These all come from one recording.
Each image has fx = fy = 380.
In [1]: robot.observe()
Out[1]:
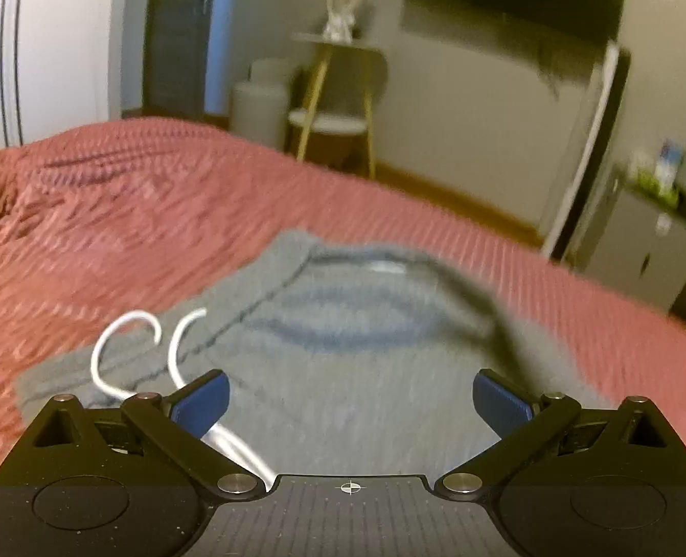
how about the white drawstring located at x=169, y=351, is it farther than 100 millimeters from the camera Yes
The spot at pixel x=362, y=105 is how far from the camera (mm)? 1771 millimeters
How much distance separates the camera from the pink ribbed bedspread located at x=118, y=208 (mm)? 383 millimeters
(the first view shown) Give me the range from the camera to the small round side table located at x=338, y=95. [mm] 1802 millimeters
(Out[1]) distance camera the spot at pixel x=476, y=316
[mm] 324 millimeters
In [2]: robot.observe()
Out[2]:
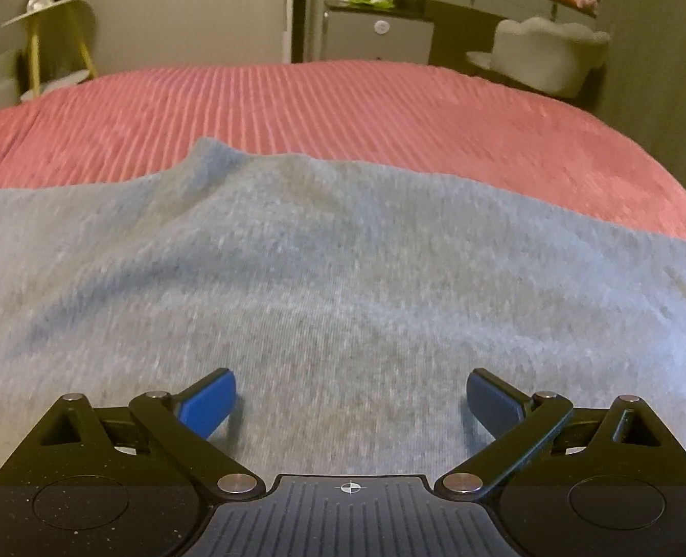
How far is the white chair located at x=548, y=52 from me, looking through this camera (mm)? 1015 millimeters
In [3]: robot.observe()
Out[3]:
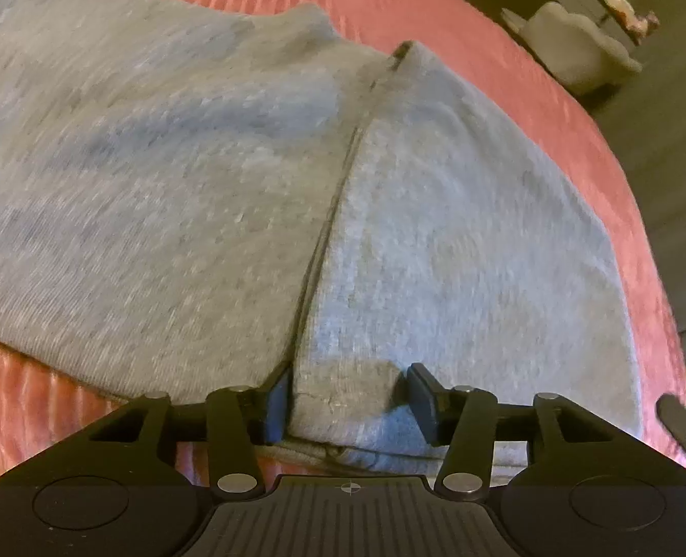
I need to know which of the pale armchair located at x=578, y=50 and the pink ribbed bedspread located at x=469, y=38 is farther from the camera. The pale armchair
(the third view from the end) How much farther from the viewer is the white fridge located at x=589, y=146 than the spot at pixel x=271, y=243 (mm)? 769 millimeters
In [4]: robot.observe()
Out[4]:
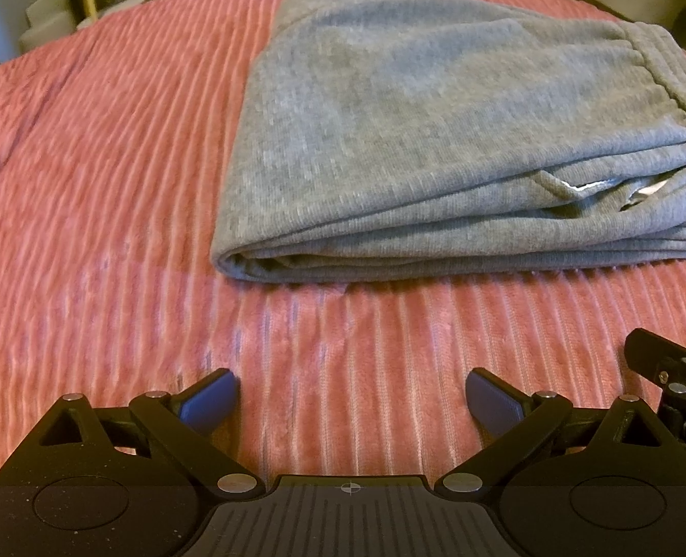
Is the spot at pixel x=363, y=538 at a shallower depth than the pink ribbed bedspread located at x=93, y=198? Yes
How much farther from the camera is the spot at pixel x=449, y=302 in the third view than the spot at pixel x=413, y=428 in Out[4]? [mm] 25 millimeters
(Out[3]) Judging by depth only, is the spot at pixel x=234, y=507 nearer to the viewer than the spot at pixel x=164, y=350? Yes
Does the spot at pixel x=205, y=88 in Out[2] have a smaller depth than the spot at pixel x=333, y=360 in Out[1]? No
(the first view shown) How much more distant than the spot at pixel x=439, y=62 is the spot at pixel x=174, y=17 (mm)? 553 millimeters
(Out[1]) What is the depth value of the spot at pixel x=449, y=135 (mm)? 1620 millimeters
